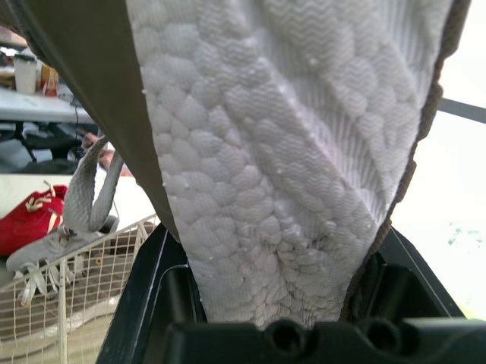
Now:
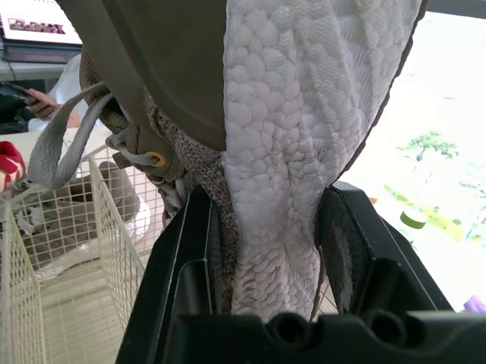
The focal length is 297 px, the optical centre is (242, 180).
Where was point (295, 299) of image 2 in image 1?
out of view
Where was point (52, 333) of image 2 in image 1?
out of view
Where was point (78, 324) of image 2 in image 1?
out of view
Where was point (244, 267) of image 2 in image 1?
out of view
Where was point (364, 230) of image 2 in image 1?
on the gripper
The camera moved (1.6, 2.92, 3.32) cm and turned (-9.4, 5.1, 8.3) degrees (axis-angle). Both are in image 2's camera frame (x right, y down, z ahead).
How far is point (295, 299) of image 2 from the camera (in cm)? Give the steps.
In image 1: out of view, so can't triangulate
Estimated depth ≈ 10.5 cm
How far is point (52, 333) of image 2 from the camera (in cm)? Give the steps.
In image 1: out of view, so can't triangulate
Estimated depth ≈ 31.9 cm
